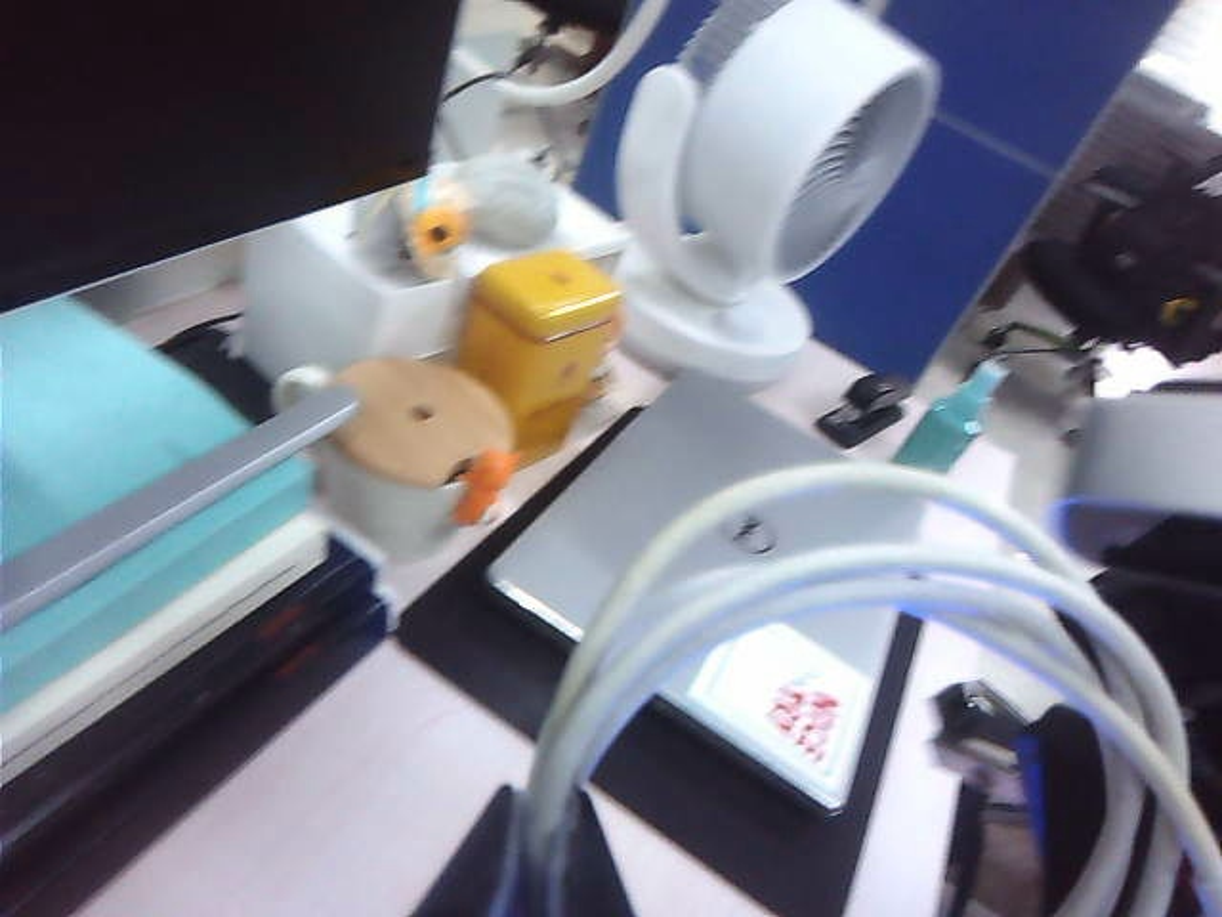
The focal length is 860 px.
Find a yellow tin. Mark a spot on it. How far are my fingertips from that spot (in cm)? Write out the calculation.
Where the fingertips would meet: pixel (542, 808), depth ≈ 9.5 cm
Yellow tin: pixel (539, 325), depth ≈ 50.3 cm
Ahead = object depth − fingertip depth = 50.3 − 9.5 = 40.8 cm
Right of the fingertips ≈ -4.2 cm
Down from the fingertips ≈ -11.7 cm
Distance = √(ahead² + right² + down²) = √(40.8² + (-4.2)² + (-11.7)²) = 42.7 cm
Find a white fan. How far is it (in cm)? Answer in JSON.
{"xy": [783, 172], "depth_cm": 61.7}
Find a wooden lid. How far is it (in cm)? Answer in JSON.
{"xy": [411, 461], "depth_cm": 44.6}
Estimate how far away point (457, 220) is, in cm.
49.1
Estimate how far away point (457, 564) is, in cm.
50.5
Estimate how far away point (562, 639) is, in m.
0.478
